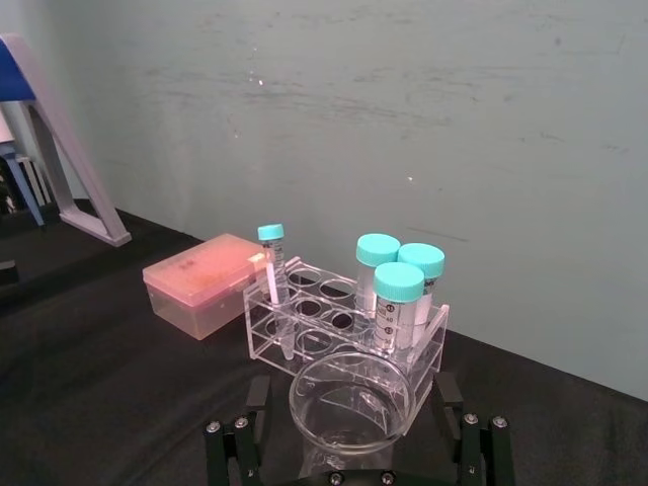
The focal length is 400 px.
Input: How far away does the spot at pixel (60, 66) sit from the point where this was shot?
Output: ~1183 mm
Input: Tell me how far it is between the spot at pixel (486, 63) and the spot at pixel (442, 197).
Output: ~211 mm
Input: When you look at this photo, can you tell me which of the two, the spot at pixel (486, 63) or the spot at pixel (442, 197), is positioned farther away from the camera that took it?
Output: The spot at pixel (442, 197)
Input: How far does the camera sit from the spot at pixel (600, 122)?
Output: ~510 mm
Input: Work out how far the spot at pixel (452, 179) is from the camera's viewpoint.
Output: ~648 mm
